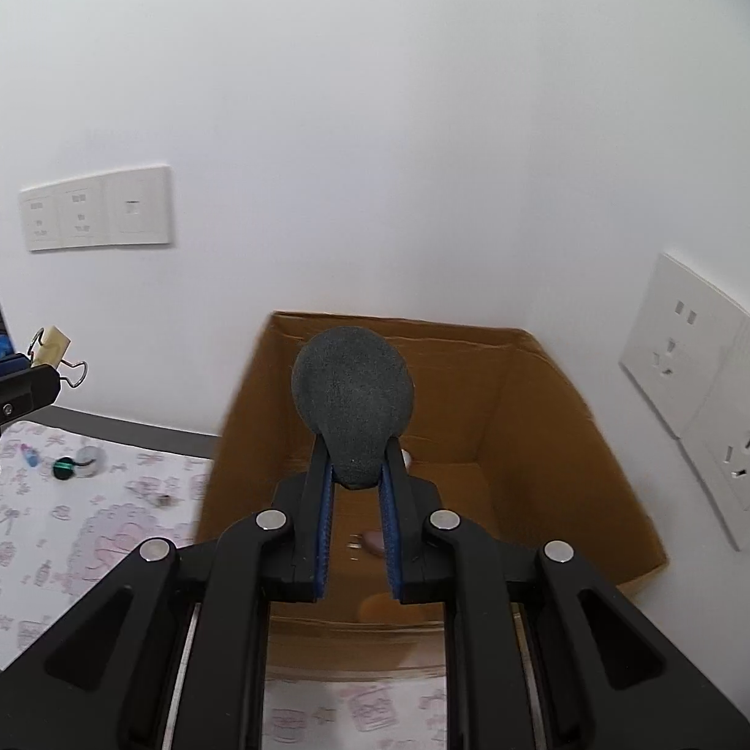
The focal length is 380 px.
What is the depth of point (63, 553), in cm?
31.3
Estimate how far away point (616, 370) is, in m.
0.237
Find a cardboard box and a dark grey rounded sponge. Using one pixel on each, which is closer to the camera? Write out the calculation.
Cardboard box: at (515, 454), depth ≈ 38.3 cm
Dark grey rounded sponge: at (351, 382), depth ≈ 11.9 cm
Depths: 11.9 < 38.3
Closer to the camera: dark grey rounded sponge
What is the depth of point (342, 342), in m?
0.124
